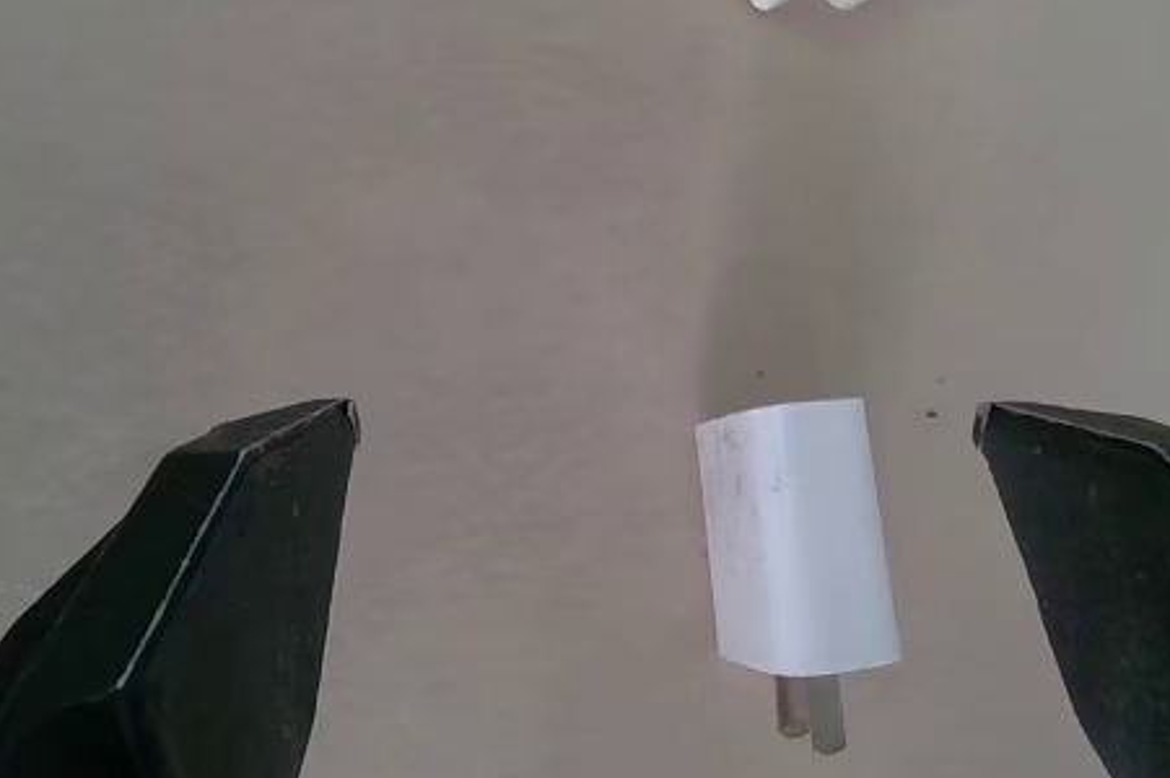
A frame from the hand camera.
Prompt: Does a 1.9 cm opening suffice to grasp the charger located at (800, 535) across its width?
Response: no

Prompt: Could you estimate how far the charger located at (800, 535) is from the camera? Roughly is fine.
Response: 0.19 m

